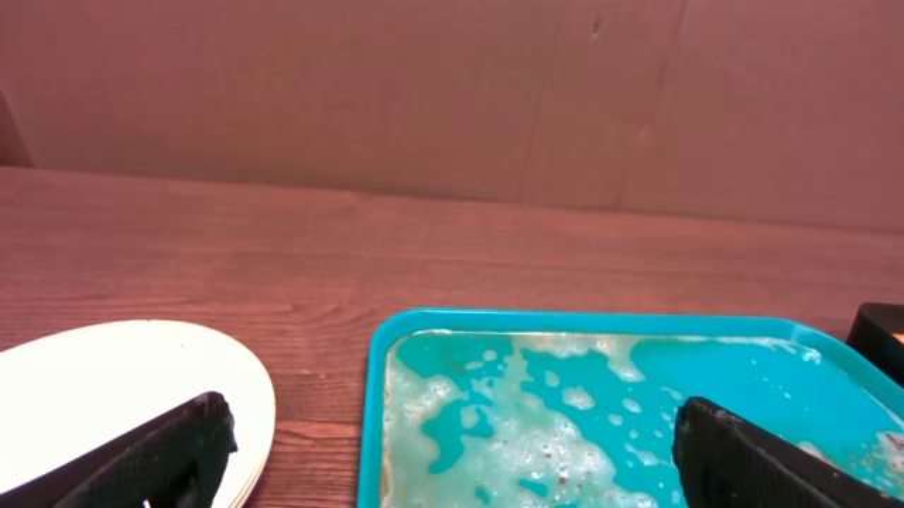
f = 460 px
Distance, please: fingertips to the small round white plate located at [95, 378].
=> 30.3cm.
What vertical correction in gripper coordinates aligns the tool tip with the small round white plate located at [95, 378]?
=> Down 12.6cm.
